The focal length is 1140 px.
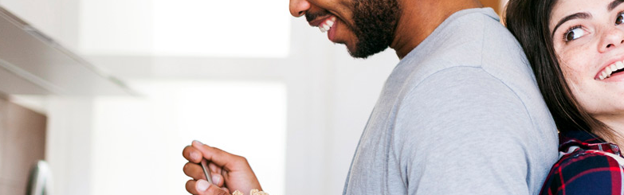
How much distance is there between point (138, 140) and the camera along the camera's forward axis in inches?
103

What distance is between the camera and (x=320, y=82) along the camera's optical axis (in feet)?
8.34

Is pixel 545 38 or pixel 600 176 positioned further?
pixel 545 38

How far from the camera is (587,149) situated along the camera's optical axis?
1.23 meters

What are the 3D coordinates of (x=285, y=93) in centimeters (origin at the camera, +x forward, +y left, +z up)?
(256, 6, 1)

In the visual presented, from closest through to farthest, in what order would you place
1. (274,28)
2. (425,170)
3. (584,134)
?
(425,170) < (584,134) < (274,28)

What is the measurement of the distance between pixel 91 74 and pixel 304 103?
52 centimetres

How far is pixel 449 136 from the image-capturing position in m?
1.09

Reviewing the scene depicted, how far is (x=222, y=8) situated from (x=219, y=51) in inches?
3.8

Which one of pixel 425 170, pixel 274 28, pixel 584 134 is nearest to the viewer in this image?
pixel 425 170

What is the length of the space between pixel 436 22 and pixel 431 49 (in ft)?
0.23

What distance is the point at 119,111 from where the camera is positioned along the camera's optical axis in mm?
2617

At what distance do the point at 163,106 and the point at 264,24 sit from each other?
0.97 feet

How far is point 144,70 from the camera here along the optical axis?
8.44 ft

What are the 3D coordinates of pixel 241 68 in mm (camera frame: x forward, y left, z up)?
(2559, 154, 66)

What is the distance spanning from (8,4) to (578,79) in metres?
0.86

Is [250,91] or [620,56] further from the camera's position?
[250,91]

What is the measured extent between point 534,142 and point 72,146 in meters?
1.67

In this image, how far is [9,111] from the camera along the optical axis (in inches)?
103

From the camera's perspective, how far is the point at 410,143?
1.12 metres

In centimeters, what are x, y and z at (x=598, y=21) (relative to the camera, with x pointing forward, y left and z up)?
(140, -36, 10)

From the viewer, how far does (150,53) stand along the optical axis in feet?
8.39
